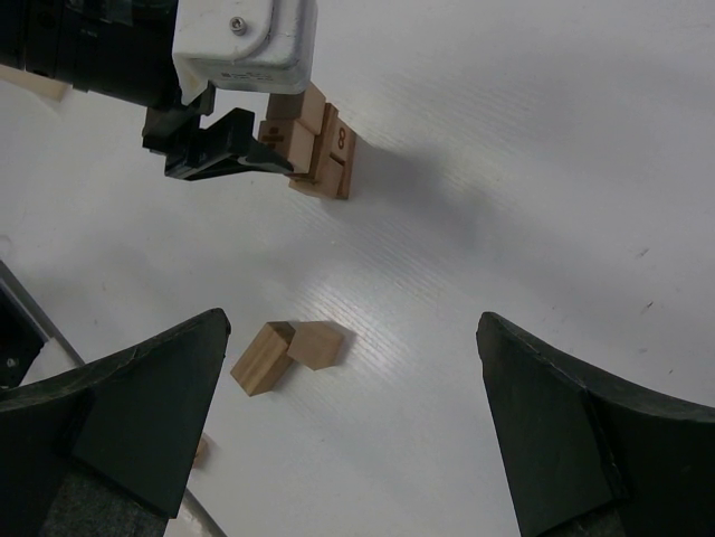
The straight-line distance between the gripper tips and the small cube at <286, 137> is 0.192 m.
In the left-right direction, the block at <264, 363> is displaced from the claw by 0.081 m to the left.
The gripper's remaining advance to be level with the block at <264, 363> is 0.091 m.
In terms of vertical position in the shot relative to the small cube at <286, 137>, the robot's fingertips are further down.
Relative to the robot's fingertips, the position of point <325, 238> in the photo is higher.
